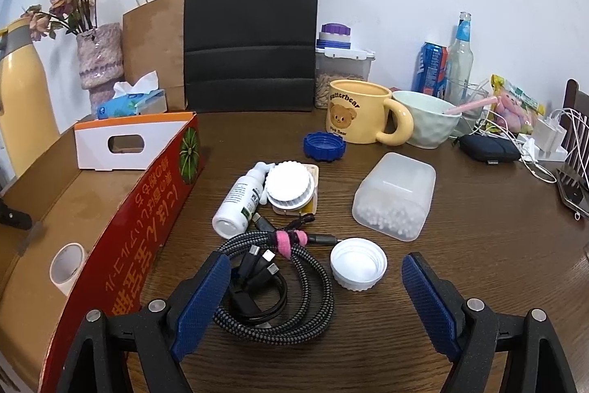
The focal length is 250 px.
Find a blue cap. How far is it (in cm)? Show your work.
Location: (325, 147)
Edge pixels: (303, 145), (345, 148)
Span in the image = sqrt((345 - 303)**2 + (148 - 145)**2) = 42 px
Physical span ~ 5.2 cm
Distance from the camera = focal length * physical span / span in the image = 250 * 5.2 / 42 = 31.0 cm
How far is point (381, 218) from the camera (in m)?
0.21
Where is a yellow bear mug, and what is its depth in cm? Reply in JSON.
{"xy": [361, 116], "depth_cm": 33.4}
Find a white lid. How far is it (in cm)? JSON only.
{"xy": [358, 269], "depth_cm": 17.1}
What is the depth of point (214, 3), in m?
0.33
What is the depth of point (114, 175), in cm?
25.6
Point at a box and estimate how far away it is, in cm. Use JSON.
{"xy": [129, 251], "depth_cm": 12.7}
